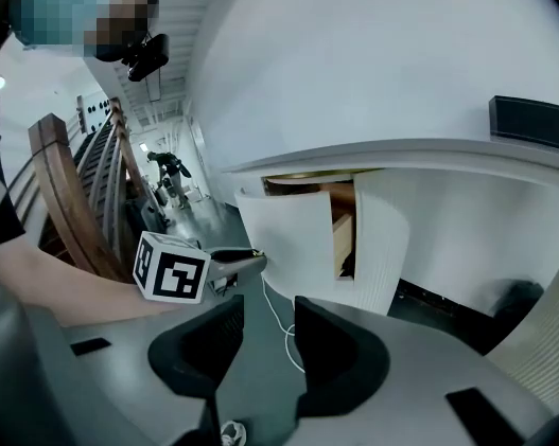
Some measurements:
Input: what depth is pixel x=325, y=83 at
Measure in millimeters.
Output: 596 millimeters
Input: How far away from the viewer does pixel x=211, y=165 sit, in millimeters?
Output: 2636 millimeters
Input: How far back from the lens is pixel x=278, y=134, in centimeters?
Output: 101.3 centimeters
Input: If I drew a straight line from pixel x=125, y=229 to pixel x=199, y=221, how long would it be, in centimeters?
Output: 127.2 centimeters
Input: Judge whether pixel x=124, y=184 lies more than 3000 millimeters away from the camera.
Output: no
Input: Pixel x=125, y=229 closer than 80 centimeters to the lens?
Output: no
